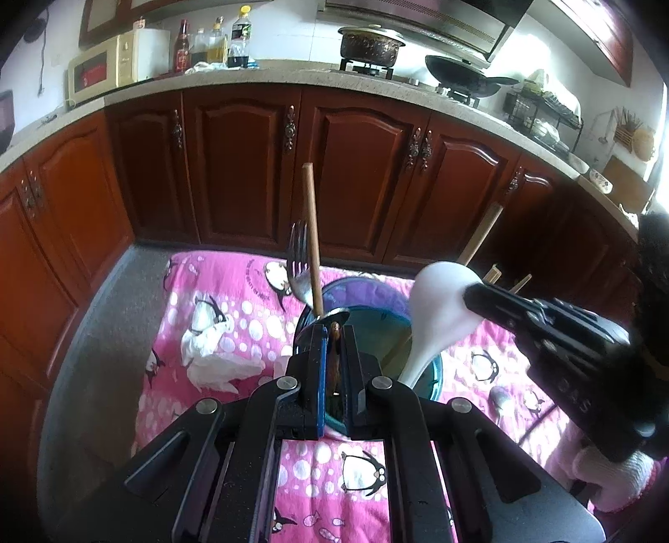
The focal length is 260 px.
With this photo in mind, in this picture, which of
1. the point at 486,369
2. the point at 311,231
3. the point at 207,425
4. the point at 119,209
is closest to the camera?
the point at 207,425

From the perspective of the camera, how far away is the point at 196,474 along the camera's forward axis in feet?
0.136

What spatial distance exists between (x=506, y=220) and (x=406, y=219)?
476 mm

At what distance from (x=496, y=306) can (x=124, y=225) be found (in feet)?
4.396

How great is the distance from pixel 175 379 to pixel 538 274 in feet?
4.660

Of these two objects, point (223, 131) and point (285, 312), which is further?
point (223, 131)

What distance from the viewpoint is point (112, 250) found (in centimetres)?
85.2

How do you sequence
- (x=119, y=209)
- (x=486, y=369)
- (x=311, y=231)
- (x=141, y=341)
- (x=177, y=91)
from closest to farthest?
(x=311, y=231)
(x=486, y=369)
(x=177, y=91)
(x=141, y=341)
(x=119, y=209)

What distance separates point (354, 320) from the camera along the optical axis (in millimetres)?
225

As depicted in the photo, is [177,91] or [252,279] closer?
[252,279]

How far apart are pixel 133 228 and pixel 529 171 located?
1777 mm

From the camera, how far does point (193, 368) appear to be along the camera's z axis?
230 mm

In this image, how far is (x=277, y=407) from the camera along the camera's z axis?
70 millimetres

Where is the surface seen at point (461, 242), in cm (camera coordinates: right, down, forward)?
(57.0, -13.4, 101.8)

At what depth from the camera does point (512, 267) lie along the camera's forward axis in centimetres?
109.6

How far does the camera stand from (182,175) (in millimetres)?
806

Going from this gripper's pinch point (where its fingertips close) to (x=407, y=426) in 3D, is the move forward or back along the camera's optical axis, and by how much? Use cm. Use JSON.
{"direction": "back", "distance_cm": 7.1}

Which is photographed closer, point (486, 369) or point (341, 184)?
point (486, 369)

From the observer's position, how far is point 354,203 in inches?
35.91

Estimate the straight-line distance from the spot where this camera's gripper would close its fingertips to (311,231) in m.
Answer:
0.062

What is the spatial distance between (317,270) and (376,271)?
102.4 cm

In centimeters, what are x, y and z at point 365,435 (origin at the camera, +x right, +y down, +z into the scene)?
(1.1, 5.0, 6.7)

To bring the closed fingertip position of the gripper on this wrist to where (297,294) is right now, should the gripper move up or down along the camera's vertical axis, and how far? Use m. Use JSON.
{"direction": "up", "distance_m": 0.020}

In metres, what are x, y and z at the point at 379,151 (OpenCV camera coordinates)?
(0.160, -0.397, 0.763)

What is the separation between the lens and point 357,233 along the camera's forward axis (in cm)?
101.2

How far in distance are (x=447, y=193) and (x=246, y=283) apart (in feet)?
2.715

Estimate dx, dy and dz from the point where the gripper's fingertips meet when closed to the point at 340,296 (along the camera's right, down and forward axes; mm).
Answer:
(8, -16, 76)
